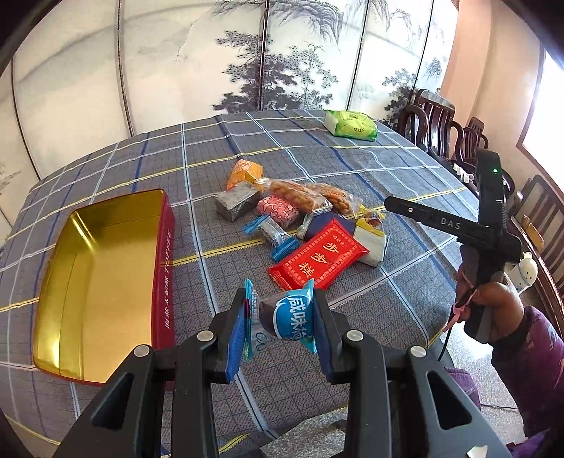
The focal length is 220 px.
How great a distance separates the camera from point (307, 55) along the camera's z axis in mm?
628

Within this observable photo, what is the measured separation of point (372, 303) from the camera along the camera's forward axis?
22.8 cm

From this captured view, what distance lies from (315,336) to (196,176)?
13.62 inches

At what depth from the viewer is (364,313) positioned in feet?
0.72

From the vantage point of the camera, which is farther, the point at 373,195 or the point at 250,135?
the point at 250,135

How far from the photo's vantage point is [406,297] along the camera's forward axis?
23.5 centimetres

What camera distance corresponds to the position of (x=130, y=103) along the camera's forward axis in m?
0.50

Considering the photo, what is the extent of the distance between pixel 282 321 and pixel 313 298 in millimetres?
20

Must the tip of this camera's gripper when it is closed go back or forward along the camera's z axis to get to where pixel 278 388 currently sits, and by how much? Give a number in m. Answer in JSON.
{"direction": "forward", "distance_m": 0.034}

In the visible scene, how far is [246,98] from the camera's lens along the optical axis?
0.69 m

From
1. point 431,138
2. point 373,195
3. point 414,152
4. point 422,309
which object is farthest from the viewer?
point 431,138

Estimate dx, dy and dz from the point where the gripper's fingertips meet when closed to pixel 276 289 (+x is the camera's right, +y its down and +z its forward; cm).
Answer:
(-0.4, 1.9, 10.2)

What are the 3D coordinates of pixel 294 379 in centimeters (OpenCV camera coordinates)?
(1.3, 12.9, 17.2)

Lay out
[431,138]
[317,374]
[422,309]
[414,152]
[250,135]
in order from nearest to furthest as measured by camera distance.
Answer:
[317,374]
[422,309]
[250,135]
[414,152]
[431,138]

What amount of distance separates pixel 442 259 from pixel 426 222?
156 mm

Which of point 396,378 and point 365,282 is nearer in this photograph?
point 396,378

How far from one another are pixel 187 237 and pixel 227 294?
99mm

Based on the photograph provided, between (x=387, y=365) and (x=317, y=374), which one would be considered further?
(x=317, y=374)

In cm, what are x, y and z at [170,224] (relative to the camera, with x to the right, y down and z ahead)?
(-14.0, -2.0, 25.0)

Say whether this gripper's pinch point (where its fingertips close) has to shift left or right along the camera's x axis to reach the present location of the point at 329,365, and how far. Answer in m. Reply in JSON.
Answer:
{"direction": "right", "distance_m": 0.017}

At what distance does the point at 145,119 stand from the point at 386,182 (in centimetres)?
78.9

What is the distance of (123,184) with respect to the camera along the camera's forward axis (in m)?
0.34

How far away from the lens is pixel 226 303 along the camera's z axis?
216 mm

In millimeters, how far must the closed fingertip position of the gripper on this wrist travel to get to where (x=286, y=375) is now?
101

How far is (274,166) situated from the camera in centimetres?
39.3

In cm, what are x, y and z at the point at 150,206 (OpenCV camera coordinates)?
(-18.5, -4.8, 26.7)

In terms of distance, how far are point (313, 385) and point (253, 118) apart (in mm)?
649
